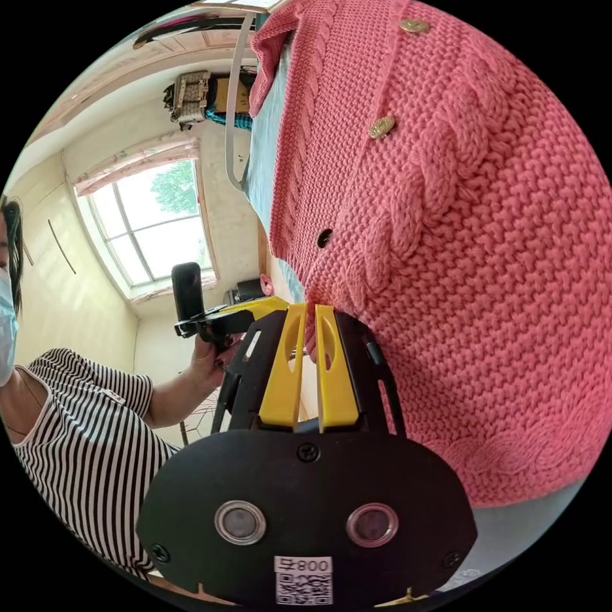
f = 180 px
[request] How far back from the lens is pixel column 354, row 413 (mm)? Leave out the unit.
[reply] 59
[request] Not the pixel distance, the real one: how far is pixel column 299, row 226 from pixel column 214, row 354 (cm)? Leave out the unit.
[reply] 20.1
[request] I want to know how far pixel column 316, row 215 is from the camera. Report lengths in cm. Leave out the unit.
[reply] 16.0
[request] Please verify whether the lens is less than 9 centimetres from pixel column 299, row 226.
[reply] No
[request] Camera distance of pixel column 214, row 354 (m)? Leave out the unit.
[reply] 0.232
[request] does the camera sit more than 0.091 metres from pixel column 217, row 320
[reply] Yes
